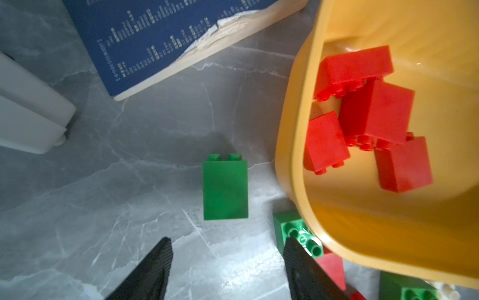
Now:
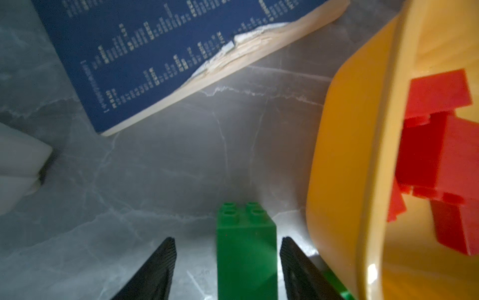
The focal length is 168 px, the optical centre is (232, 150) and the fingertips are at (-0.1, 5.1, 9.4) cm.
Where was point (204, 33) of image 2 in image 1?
[194, 18]
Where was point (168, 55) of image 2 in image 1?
[166, 35]
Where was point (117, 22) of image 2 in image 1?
[125, 9]
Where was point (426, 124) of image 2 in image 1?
[361, 87]
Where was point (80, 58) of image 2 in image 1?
[97, 38]
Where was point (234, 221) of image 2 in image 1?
[216, 160]
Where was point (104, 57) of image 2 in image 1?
[115, 36]
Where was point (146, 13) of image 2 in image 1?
[148, 2]
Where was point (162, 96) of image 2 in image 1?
[161, 68]
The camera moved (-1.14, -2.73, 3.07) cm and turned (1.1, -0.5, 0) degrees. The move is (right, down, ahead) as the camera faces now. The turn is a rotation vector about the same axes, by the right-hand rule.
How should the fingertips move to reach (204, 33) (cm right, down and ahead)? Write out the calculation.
Match in image 1: (194, 18)
Lens distortion: small, but non-square pixels can throw off triangulation
Estimated depth ≈ 10.5 cm
Right of the camera ≈ -1.8 cm
Down from the camera ≈ -6.9 cm
From the fingertips = (right, down, depth) − fingertips = (-1.8, -6.9, 10.5) − (-0.1, 5.1, 9.4) = (-1.7, -12.0, 1.1) cm
Between the fingers? no
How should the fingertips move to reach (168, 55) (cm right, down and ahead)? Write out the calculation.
Match in image 1: (166, 35)
Lens distortion: small, but non-square pixels can throw off triangulation
Estimated depth ≈ 10.5 cm
Right of the camera ≈ -4.0 cm
Down from the camera ≈ -5.6 cm
From the fingertips = (right, down, depth) − fingertips = (-4.0, -5.6, 10.5) − (-0.1, 5.1, 9.4) = (-3.9, -10.7, 1.1) cm
Between the fingers? no
